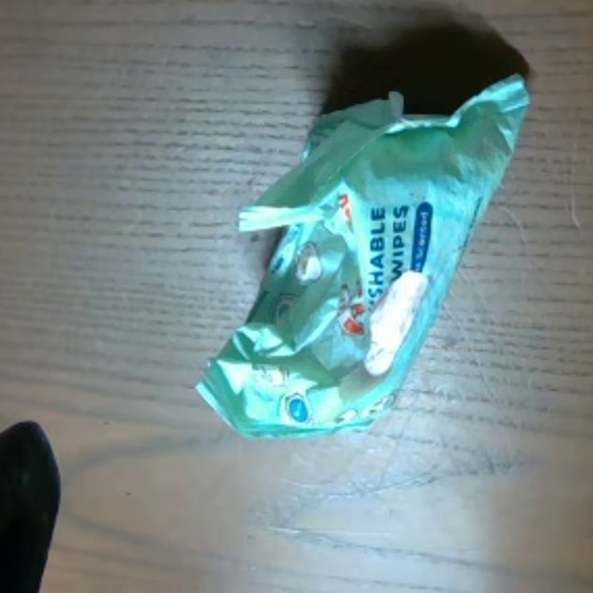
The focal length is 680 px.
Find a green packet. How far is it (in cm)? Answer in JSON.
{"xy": [377, 204], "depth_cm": 15.5}
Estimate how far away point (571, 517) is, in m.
0.261
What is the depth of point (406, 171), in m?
0.159
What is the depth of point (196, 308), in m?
0.230
